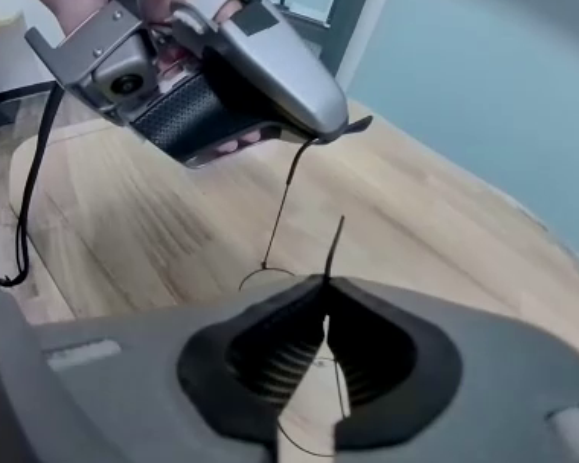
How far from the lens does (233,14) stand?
0.067 meters

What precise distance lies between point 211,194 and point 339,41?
0.917 metres

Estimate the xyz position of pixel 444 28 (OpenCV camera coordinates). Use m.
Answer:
(0.563, -0.707, 0.515)

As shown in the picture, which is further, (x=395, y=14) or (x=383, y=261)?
(x=395, y=14)

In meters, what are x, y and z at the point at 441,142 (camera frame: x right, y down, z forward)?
(0.618, -0.335, 0.775)

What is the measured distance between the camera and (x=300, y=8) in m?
0.782

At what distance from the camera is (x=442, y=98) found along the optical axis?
67.3cm

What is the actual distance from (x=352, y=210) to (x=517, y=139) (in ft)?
2.892

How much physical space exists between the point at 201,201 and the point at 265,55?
172 mm

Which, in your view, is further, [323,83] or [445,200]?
[445,200]

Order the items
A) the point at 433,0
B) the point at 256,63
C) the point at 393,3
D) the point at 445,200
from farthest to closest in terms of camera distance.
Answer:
the point at 393,3, the point at 433,0, the point at 445,200, the point at 256,63

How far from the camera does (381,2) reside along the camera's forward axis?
1.897ft

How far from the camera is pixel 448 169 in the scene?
401mm

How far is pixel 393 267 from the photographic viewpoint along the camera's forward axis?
214 millimetres

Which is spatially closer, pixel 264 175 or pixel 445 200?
pixel 264 175

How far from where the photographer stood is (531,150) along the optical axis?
56.3 cm

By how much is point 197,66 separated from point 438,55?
37.85 inches

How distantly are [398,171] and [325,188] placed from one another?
0.153 meters

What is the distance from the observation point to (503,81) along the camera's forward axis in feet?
1.638

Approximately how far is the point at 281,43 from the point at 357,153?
29.4 centimetres

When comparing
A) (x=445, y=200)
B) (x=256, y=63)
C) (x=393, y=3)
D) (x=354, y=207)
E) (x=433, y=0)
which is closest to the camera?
(x=256, y=63)

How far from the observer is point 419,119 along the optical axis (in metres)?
0.778

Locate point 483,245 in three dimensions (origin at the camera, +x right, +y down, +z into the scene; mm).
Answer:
(263, 35, 265)
